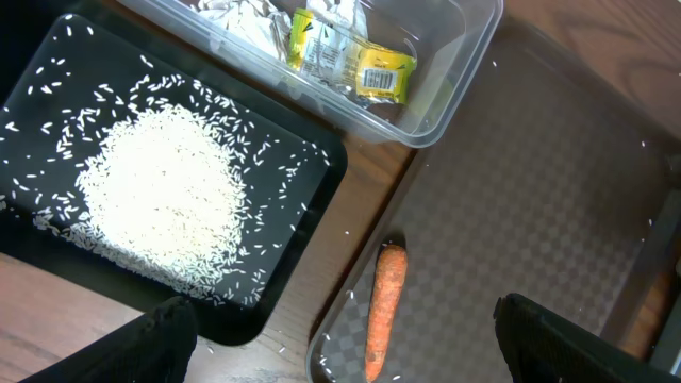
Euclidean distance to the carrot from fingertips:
21.3cm
